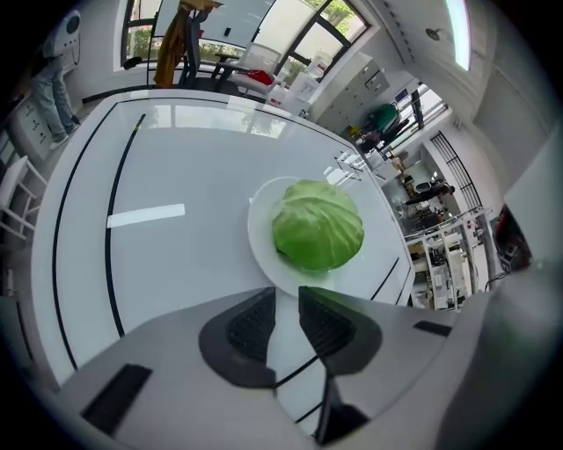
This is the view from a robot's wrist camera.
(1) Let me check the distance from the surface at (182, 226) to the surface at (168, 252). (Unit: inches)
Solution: 1.1
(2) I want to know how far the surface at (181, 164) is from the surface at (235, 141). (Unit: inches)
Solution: 3.7
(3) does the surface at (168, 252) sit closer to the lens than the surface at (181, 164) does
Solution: Yes
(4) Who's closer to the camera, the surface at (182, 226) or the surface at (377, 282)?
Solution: surface at (182, 226)
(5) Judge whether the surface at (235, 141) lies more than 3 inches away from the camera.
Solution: Yes
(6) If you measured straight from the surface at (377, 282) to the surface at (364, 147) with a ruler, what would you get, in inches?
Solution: 173.2
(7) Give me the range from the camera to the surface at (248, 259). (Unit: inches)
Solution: 5.2
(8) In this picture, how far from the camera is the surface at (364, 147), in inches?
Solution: 126.0
